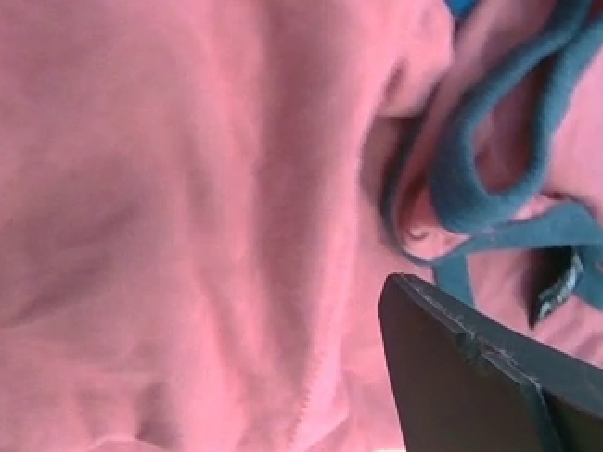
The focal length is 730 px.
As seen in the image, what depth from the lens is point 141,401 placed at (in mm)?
183

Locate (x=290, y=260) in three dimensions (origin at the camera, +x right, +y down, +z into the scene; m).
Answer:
(-0.003, 0.009, 0.192)

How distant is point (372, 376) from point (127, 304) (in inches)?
4.52

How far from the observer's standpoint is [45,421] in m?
0.172

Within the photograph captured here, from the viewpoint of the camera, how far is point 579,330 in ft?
1.186

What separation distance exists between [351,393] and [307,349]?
0.061 m

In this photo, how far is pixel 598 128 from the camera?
32.5 cm

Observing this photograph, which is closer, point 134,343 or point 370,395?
point 134,343

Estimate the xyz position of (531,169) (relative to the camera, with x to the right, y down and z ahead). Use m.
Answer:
(0.074, -0.019, 0.246)

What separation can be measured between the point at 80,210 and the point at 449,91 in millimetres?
129

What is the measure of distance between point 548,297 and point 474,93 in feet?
0.392

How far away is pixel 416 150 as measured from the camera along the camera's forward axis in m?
0.234

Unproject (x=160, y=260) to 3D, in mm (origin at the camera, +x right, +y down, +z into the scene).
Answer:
(-34, 8, 174)

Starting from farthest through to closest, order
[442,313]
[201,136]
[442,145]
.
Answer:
[442,145]
[201,136]
[442,313]

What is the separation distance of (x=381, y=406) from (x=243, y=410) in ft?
0.259

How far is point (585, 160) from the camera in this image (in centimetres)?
31.6

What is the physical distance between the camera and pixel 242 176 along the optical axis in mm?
183

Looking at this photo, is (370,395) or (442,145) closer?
(442,145)

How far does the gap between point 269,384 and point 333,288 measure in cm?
3.2

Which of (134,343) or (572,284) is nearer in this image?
(134,343)

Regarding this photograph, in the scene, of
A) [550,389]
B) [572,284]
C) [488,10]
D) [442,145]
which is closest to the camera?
[550,389]

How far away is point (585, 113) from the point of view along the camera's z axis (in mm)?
316

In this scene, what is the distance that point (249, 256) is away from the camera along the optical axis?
0.625 ft
